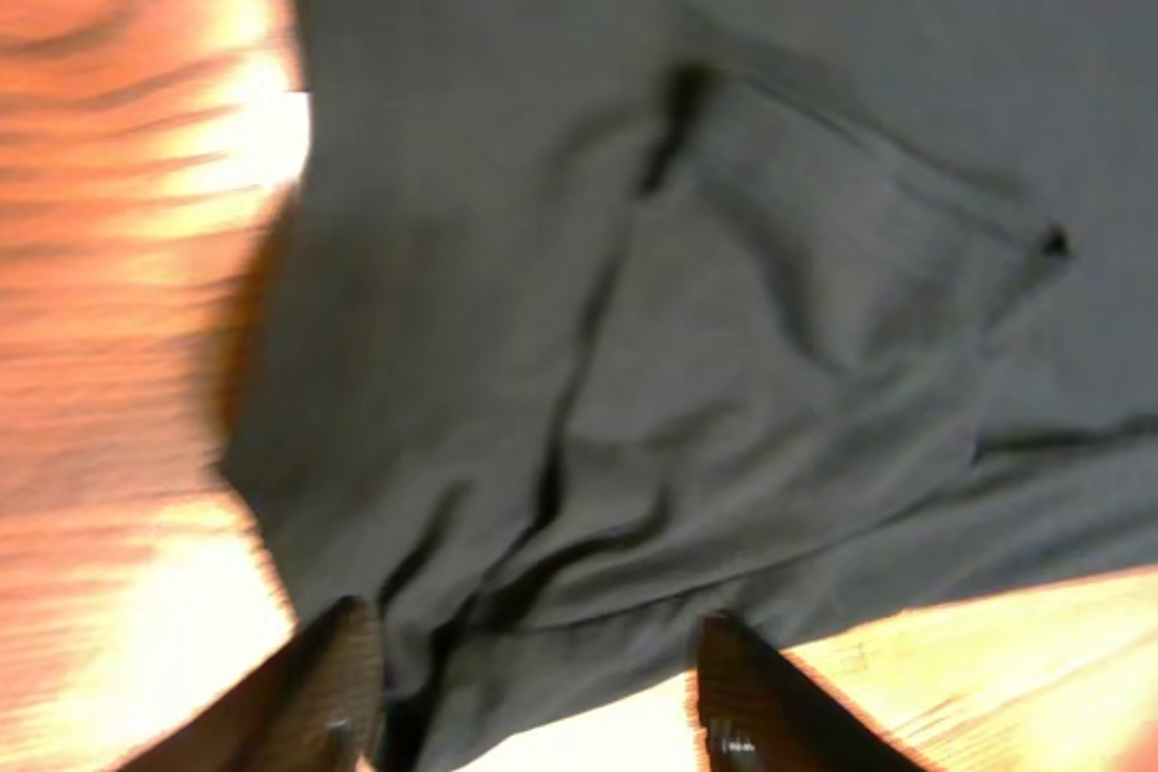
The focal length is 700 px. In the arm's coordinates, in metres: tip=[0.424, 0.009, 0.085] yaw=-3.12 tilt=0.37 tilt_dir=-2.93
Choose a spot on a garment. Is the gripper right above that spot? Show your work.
Garment: pixel (698, 367)
Where the gripper would land: (404, 389)
Offset right in the image: about 0.087 m
Offset up in the image: about -0.005 m, after correcting for the viewing angle (in raw pixels, the point is above the landing spot)
Image right, in the arm's axes = (cos(yaw), sin(yaw)) = (cos(-3.12), sin(-3.12)) = (-1.000, -0.022)
Image up, in the arm's axes = (-sin(yaw), cos(yaw)) = (0.022, -1.000)
Move = offset right * image right + offset up * image up = 0.087 * (-1.000, -0.022) + (-0.005) * (0.022, -1.000) = (-0.087, 0.003) m
New position = tip + move = (0.424, 0.009) + (-0.087, 0.003) = (0.337, 0.012) m
Distance to move = sqrt((-0.087)^2 + 0.003^2) = 0.087 m
Lined up (within 0.02 m)? 0.087 >= 0.02, so no
